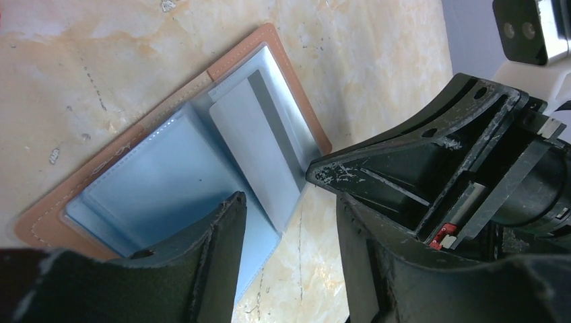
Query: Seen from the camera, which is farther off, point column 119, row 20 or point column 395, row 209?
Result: point column 395, row 209
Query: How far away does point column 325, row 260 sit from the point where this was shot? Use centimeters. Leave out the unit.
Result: 23.0
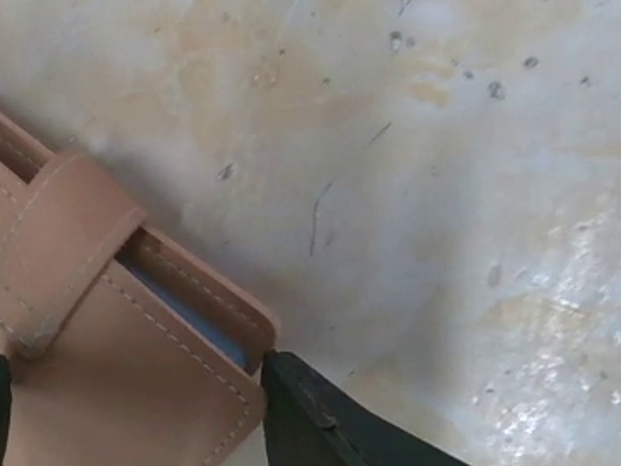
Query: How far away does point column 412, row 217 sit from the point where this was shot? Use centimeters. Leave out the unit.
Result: 15.4
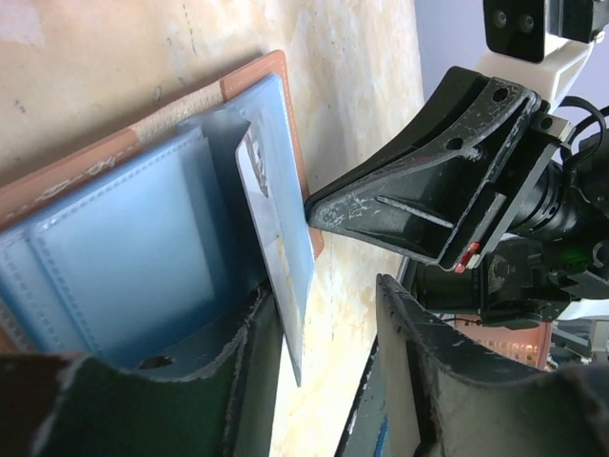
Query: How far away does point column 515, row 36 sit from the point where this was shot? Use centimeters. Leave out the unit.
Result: 21.2
